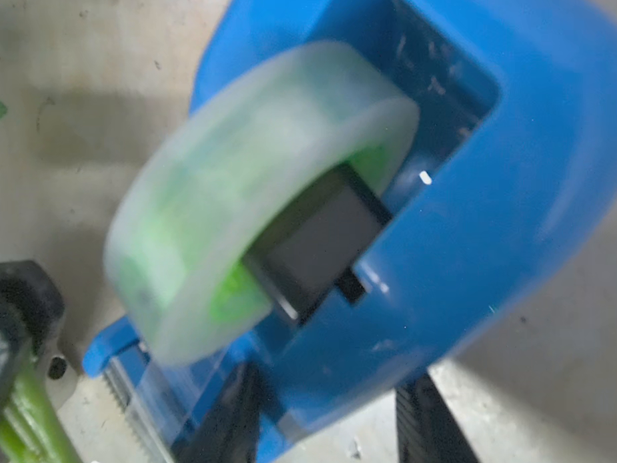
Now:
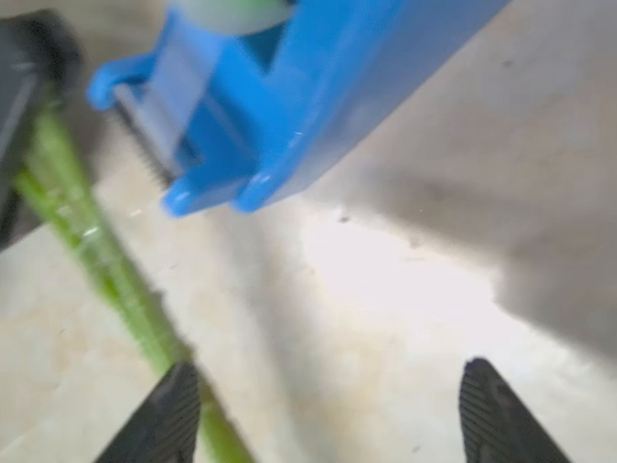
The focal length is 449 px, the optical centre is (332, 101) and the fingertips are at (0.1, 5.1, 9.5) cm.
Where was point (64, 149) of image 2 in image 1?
[38, 409]
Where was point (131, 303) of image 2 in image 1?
out of view
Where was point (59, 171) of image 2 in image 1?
[38, 434]
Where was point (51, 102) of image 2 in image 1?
[29, 359]
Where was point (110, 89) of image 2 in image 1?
[105, 362]
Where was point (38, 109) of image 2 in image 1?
[14, 376]
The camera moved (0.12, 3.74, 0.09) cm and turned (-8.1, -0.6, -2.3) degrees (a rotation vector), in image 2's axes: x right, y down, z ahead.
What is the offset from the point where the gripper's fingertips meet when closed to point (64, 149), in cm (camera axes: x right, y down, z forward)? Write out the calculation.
Same point in image 1: (38, 409)
Lens distortion: small, but non-square pixels can throw off triangulation
Depth ~ 11.6 cm
Right of the camera = (x - centre x) * depth / focal length = (64 - 332) * 11.6 / 449 = -6.9 cm
Down from the camera = (y - centre y) * depth / focal length = (149 - 101) * 11.6 / 449 = 1.2 cm
Offset = (right, down, depth) - fingertips = (-6.9, 1.2, 11.6) - (0.1, 5.1, 9.5) = (-7.0, -3.9, 2.1) cm
Is that point where the fingertips would close? no
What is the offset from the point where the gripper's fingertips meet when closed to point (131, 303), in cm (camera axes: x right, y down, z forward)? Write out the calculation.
Same point in image 1: out of view, so can't triangulate
Depth ~ 11.9 cm
Right of the camera ~ -5.3 cm
Down from the camera ~ 5.0 cm
Offset = (right, down, depth) - fingertips = (-5.3, 5.0, 11.9) - (0.1, 5.1, 9.5) = (-5.4, -0.1, 2.4) cm
Is that point where the fingertips would close? no
